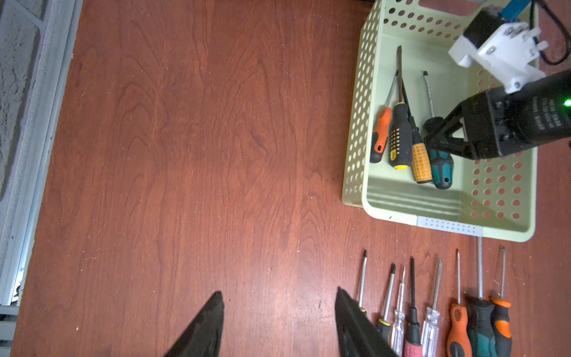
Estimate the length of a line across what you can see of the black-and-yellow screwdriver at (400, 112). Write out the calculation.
True size ≈ 19.9 cm
Edges: (400, 46), (400, 169)
Size in pixels = 169 - 46 = 123 px
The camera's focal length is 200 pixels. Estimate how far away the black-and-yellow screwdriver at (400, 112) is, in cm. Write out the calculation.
Depth = focal length × true size / size in pixels = 200 × 19.9 / 123 = 32.4 cm
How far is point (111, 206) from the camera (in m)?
0.275
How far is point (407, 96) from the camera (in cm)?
32.7
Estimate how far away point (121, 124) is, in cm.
28.8
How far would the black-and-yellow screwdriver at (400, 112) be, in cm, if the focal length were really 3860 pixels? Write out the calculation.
Depth = focal length × true size / size in pixels = 3860 × 19.9 / 123 = 624.5 cm
